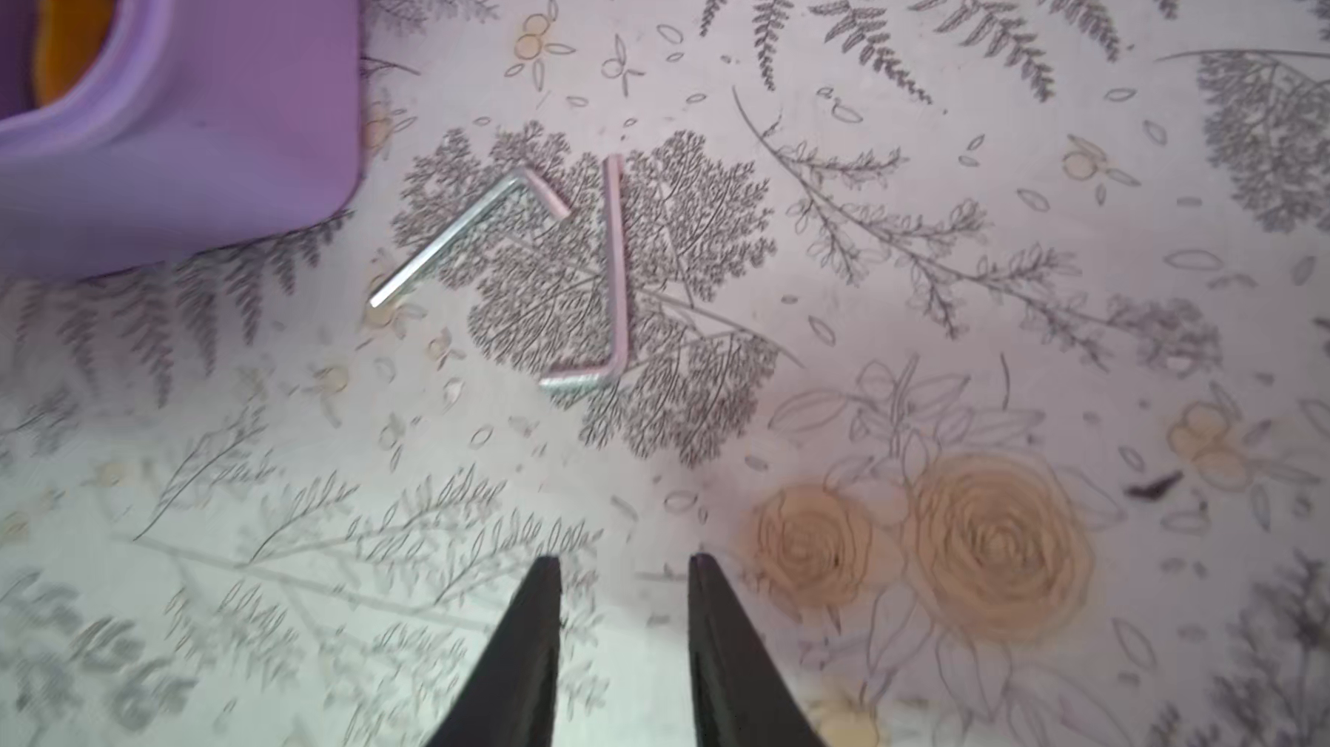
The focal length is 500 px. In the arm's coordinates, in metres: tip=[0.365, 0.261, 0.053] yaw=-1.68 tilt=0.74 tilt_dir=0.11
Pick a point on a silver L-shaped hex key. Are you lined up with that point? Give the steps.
Silver L-shaped hex key: at (580, 378)
Going straight down, the gripper lands at: (647, 546)
Offset right in the picture ≈ -0.019 m
Offset up in the picture ≈ 0.041 m
Picture right, in the arm's axes = (cos(yaw), sin(yaw)) = (cos(-1.68), sin(-1.68)) = (-0.109, -0.994)
Picture up, in the arm's axes = (-sin(yaw), cos(yaw)) = (0.994, -0.109)
Move = offset right × picture right + offset up × picture up = -0.019 × (-0.109, -0.994) + 0.041 × (0.994, -0.109) = (0.043, 0.014) m
Target = tip + move = (0.365, 0.261) + (0.043, 0.014) = (0.408, 0.275) m
Length of the move = √(0.043² + 0.014²) = 0.045 m
Lined up (within 0.02 m)? 0.045 ≥ 0.02, so no
